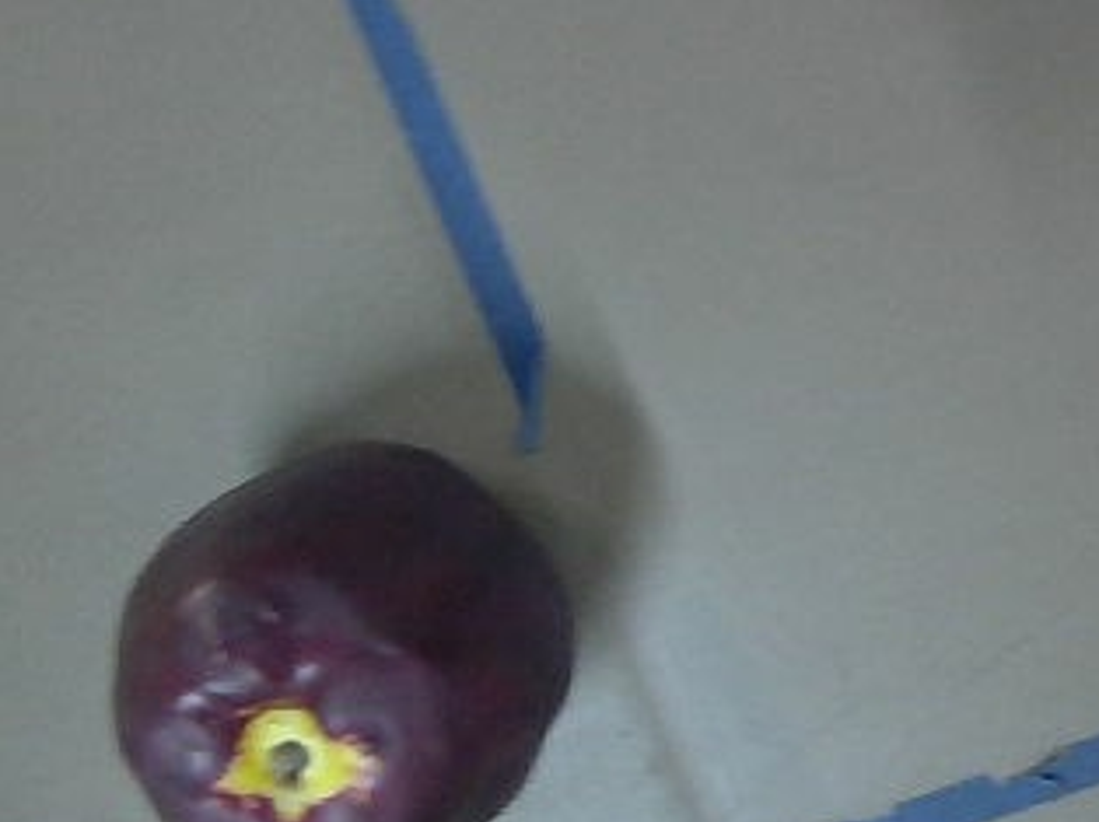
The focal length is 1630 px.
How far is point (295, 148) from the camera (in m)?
0.312
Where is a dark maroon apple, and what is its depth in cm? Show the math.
Position in the image: (344, 648)
Edge pixels: (146, 786), (539, 550)
Size in pixels = √((539 - 146)² + (786 - 550)²) = 458 px
Actual size ≈ 7.5 cm
Distance from the camera = focal length × actual size / size in pixels = 1630 × 7.5 / 458 = 26.7 cm
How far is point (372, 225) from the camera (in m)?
0.314
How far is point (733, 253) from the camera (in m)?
0.310
